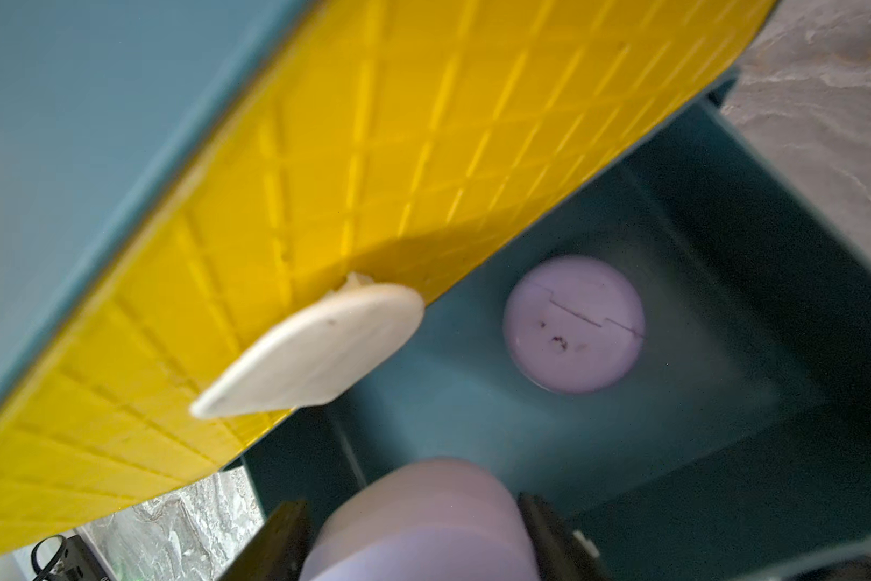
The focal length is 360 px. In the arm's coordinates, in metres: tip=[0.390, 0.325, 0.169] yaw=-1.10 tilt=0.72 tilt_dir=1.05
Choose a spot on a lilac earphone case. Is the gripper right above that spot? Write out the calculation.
Lilac earphone case: at (415, 550)
Going straight down, the gripper lands at: (416, 516)
Error right in the image: about 0.013 m
Error up in the image: about 0.007 m, ignoring height (the point only appears below the landing spot because of the viewpoint)
Image right, in the arm's axes = (cos(yaw), sin(yaw)) = (cos(-1.10), sin(-1.10)) = (0.454, -0.891)
Image up, in the arm's axes = (-sin(yaw), cos(yaw)) = (0.891, 0.454)
Move = error right * image right + error up * image up = 0.013 * (0.454, -0.891) + 0.007 * (0.891, 0.454) = (0.012, -0.008) m
Target = tip + move = (0.390, 0.325) + (0.012, -0.008) = (0.402, 0.317) m
Length of the move = sqrt(0.012^2 + (-0.008)^2) = 0.014 m
Lined up (within 0.02 m)? 0.014 < 0.02, so yes
